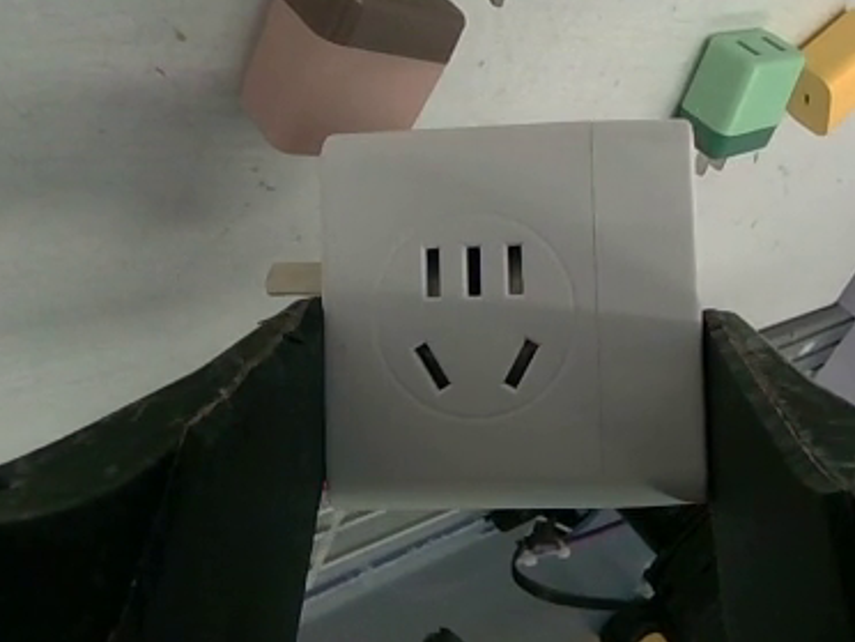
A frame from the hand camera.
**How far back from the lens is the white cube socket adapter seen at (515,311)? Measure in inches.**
5.4

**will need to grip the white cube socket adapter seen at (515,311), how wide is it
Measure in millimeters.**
57

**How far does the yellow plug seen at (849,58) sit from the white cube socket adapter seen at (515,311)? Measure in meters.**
0.311

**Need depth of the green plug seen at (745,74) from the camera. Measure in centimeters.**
34.6

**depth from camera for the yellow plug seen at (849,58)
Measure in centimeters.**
40.1

